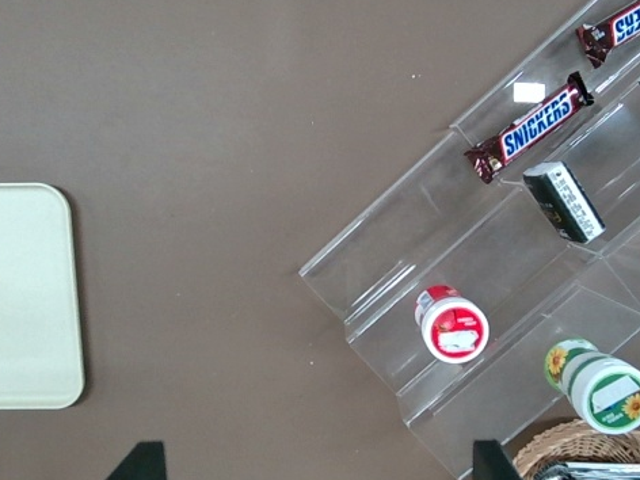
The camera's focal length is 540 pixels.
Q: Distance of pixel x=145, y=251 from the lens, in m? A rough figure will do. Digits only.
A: 0.63
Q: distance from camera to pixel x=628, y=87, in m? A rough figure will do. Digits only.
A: 0.55
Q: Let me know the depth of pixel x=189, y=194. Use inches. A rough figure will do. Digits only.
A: 24
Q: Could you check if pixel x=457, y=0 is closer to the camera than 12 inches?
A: No.
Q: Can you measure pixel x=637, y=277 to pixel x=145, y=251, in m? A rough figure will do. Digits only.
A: 0.52
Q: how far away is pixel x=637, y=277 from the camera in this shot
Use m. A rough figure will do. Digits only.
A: 0.50
